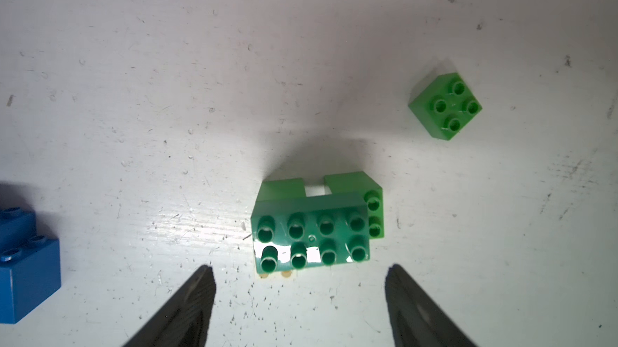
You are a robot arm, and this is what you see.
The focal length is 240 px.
Suppose the robot spins its wrist half a turn around the camera's viewing axis. Would the small green lego cube at (446, 105) then appear right or left of the green brick at (308, 232)? left
Scanning the image column by column from right to left, which do you reach first, the small green lego cube at (446, 105) or the green brick at (308, 232)? the small green lego cube
Would a line sliding down from the top of the photo reach the green brick at (308, 232) before the small green lego cube at (446, 105)? no
